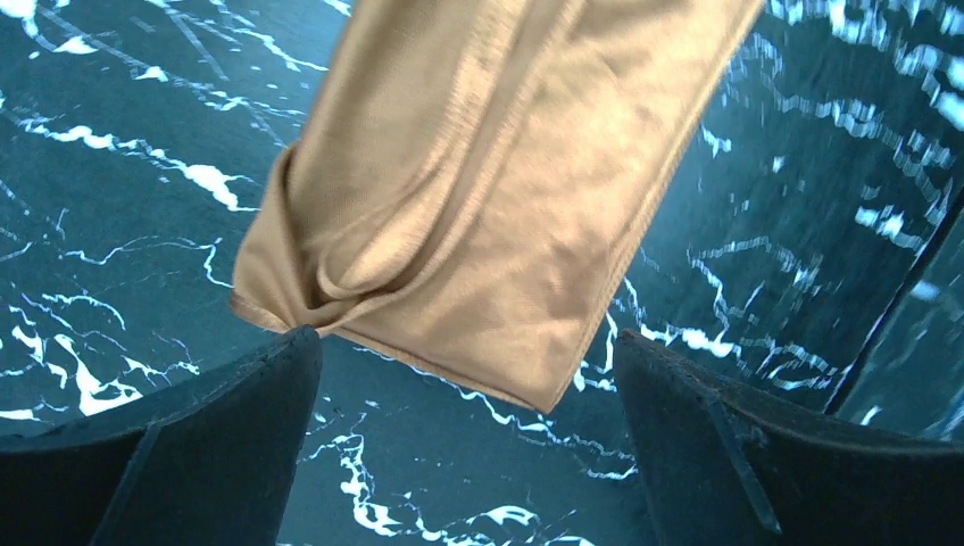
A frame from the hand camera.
1. how far is the cloth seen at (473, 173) in front of gripper along the direction its pointing
(Unit: cm) Reply in plain English.
Approximately 10.9 cm.
2. Sighting down the gripper, is the cloth within 4.1 cm of that line?
Yes.
